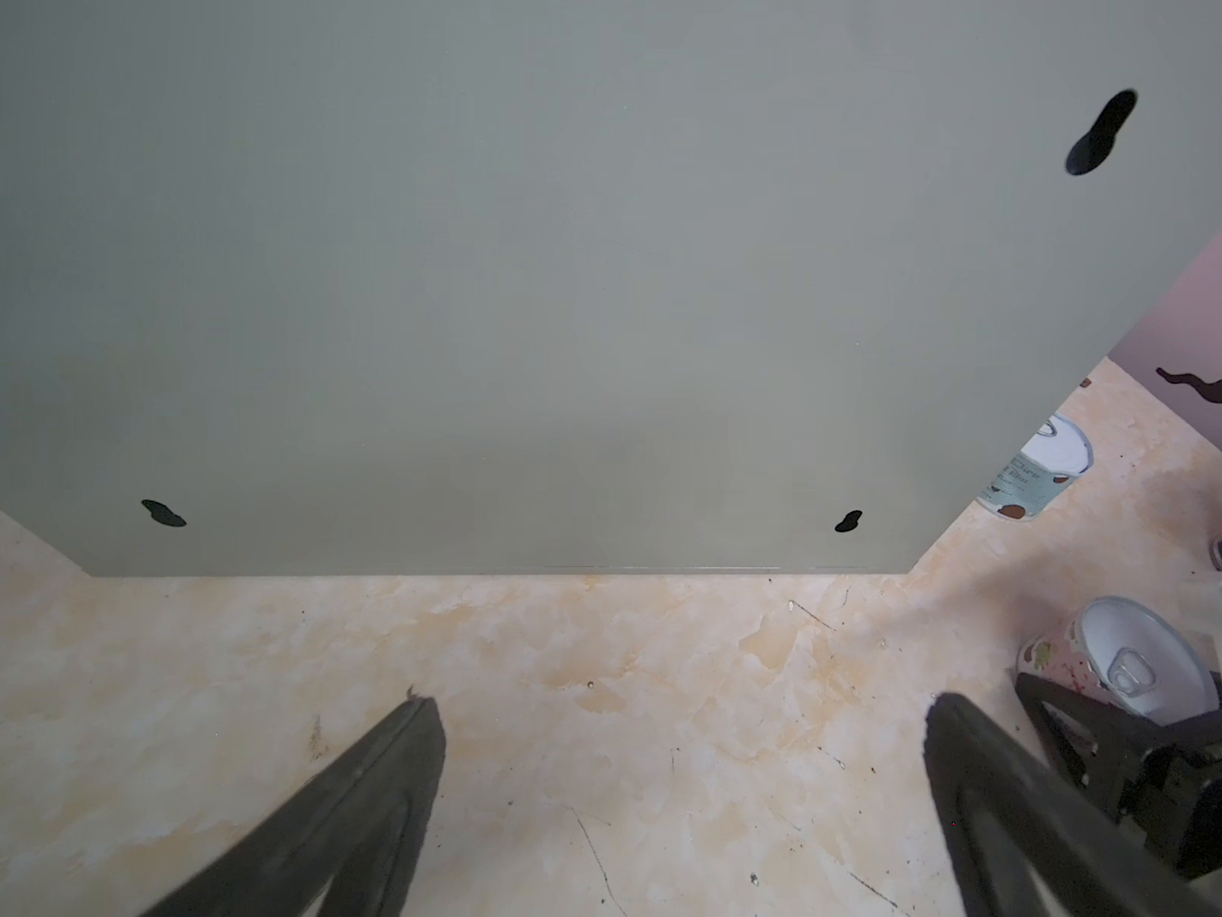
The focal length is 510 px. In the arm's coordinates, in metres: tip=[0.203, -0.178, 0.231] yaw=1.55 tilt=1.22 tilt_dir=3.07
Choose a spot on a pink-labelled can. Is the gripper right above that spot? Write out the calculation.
Pink-labelled can: at (1126, 675)
Where the gripper would land: (616, 871)
Error right in the image ≈ 0.280 m
Error up in the image ≈ 0.076 m
Image right, in the arm's axes = (cos(yaw), sin(yaw)) = (cos(1.55), sin(1.55)) = (0.021, 1.000)
Image up, in the arm's axes = (-sin(yaw), cos(yaw)) = (-1.000, 0.021)
Move = error right × image right + error up × image up = 0.280 × (0.021, 1.000) + 0.076 × (-1.000, 0.021) = (-0.070, 0.282) m
Goal = tip + move = (0.203, -0.178) + (-0.070, 0.282) = (0.133, 0.104) m
Distance to move = √((-0.070)² + 0.282²) = 0.291 m
Lined up (within 0.02 m)? 0.291 ≥ 0.02, so no
